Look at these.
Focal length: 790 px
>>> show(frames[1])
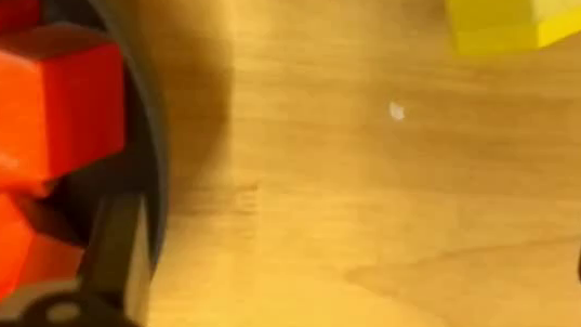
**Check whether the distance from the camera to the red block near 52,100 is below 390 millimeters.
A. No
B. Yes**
B.

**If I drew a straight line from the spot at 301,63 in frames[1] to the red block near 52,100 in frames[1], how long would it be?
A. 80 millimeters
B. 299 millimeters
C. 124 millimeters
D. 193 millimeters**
A.

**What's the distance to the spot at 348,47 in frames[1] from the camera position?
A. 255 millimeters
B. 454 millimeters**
A.

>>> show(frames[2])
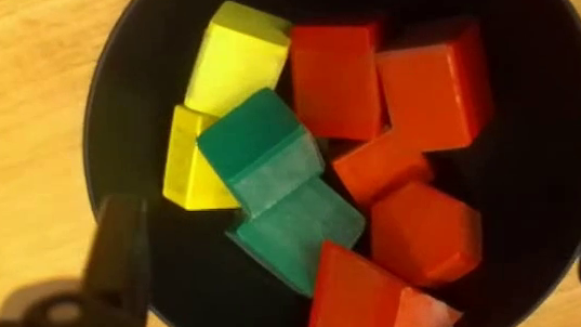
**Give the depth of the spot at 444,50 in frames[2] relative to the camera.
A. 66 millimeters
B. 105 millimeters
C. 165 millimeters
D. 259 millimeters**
D.

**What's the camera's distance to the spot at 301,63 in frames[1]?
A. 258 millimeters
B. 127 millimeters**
A.

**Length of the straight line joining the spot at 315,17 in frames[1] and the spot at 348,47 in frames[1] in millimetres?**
14 millimeters

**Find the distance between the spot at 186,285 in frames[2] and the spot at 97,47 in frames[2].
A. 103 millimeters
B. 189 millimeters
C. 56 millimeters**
A.

